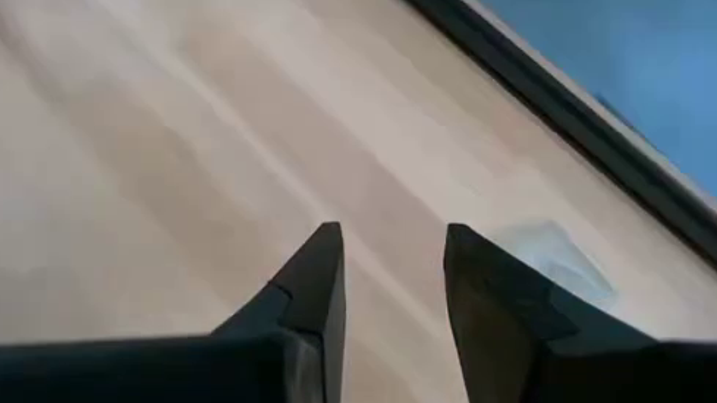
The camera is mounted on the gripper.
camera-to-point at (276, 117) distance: 35.1 cm.
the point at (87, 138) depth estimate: 34.9 cm.
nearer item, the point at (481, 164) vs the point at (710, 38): The point at (481, 164).
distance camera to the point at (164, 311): 32.8 cm.
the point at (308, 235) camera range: 33.5 cm.
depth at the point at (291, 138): 34.8 cm.
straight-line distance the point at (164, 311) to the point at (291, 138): 14.9 cm.
